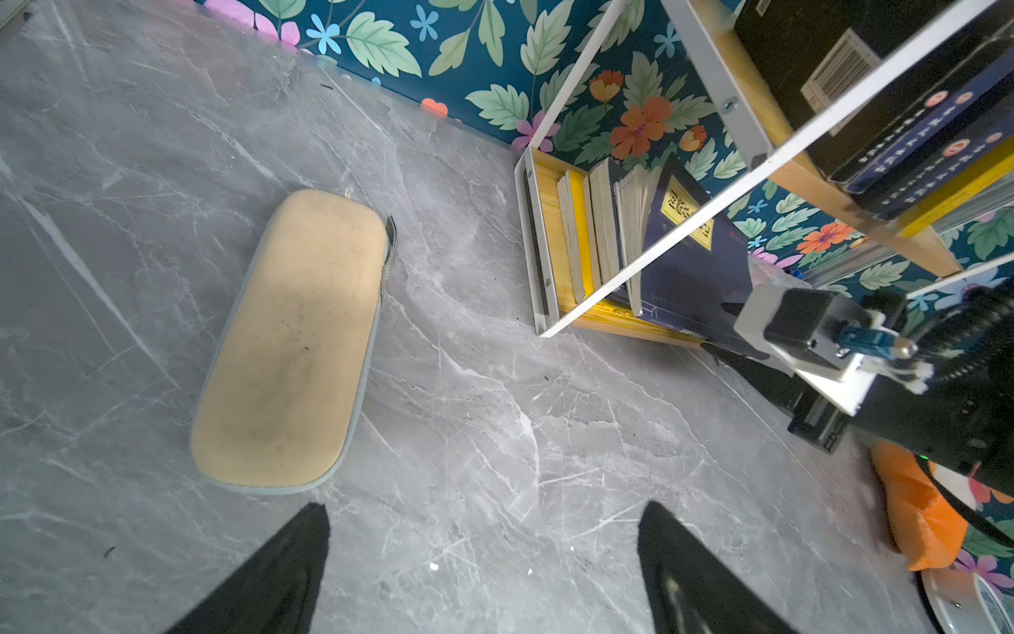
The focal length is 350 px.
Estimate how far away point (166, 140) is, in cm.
25.1
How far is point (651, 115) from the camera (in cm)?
45.3
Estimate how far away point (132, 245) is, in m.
0.215
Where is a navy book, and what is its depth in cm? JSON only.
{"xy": [698, 263], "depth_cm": 34.6}
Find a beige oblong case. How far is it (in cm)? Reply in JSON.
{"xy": [290, 340], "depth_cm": 19.1}
